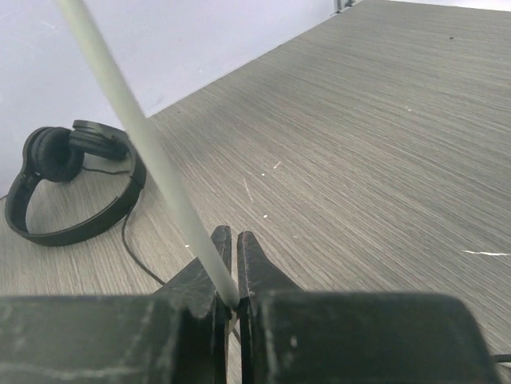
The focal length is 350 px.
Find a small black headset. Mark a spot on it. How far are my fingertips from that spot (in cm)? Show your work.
Where the fingertips would meet: at (233, 238), depth ≈ 14.9 cm
Small black headset: at (57, 146), depth ≈ 41.2 cm
Ahead = object depth - fingertip depth = 41.2 - 14.9 = 26.3 cm
Right of the fingertips ≈ -21.7 cm
Down from the fingertips ≈ -7.8 cm
Total distance = √(ahead² + right² + down²) = √(26.3² + (-21.7)² + (-7.8)²) = 35.0 cm
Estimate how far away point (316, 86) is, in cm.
43.4
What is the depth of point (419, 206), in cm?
26.2
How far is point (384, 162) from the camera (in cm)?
30.6
